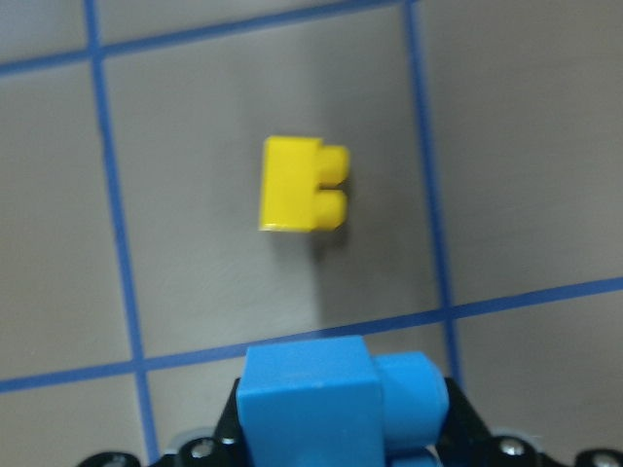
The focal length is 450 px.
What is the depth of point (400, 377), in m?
0.127
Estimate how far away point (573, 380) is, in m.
0.311
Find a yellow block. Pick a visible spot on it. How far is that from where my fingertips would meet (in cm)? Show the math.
Where the fingertips would meet: pixel (349, 397), depth ≈ 16.0 cm
Yellow block: pixel (302, 167), depth ≈ 28.9 cm
Ahead = object depth − fingertip depth = 28.9 − 16.0 = 12.9 cm
Right of the fingertips ≈ -2.0 cm
Down from the fingertips ≈ -10.1 cm
Total distance = √(ahead² + right² + down²) = √(12.9² + (-2.0)² + (-10.1)²) = 16.5 cm
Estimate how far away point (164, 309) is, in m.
0.316
